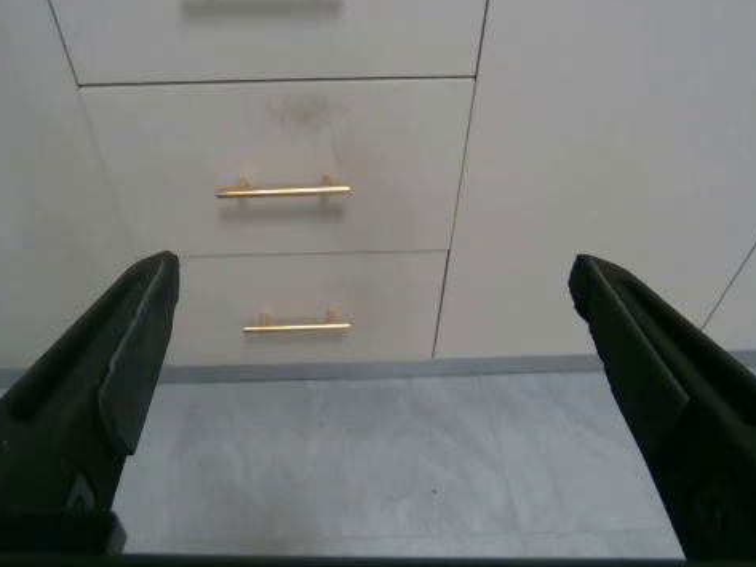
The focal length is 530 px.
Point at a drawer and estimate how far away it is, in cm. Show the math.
Position in the image: (280, 134)
Edge pixels: (109, 172), (461, 163)
Apparent span = √((461 - 109)² + (172 - 163)²) = 352 px
True span ≈ 42.0 cm
Distance from the camera = focal length · true span / apparent span = 530 · 42.0 / 352 = 63.2 cm
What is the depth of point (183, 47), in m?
0.526
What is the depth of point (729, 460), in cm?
7.3
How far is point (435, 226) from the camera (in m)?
0.709
